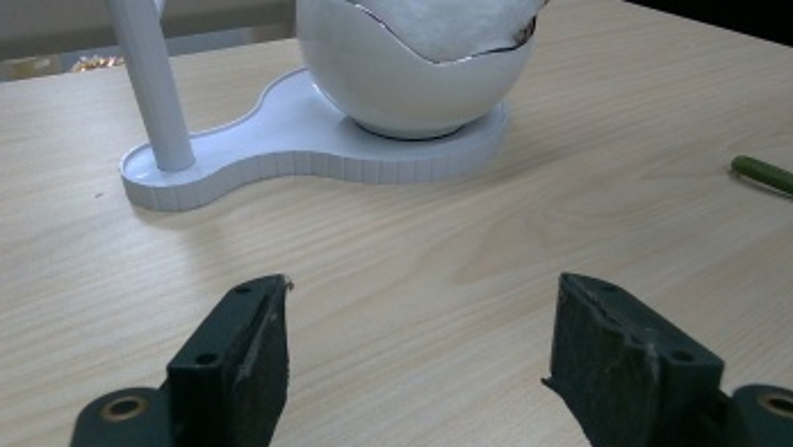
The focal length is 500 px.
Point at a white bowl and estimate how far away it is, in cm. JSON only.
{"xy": [411, 96], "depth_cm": 25.4}
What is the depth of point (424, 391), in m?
0.181
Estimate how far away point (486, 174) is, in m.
0.298
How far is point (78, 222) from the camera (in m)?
0.251
